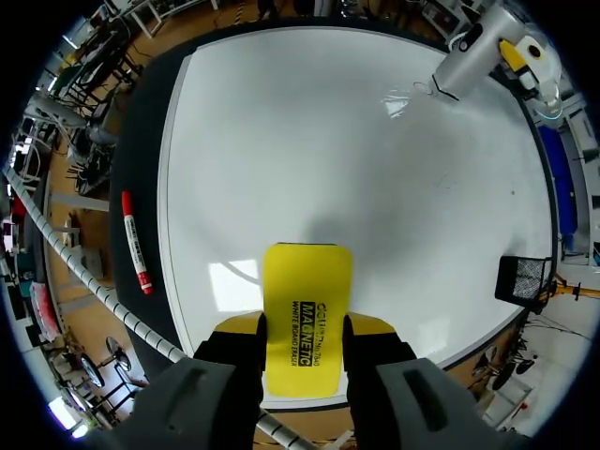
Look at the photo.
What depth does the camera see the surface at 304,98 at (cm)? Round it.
20 cm

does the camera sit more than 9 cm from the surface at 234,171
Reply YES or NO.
YES

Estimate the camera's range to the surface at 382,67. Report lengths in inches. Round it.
8 in

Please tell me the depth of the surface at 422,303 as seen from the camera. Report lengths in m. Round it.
0.19 m

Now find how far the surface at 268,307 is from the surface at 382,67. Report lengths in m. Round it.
0.33 m

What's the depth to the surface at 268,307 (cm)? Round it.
11 cm

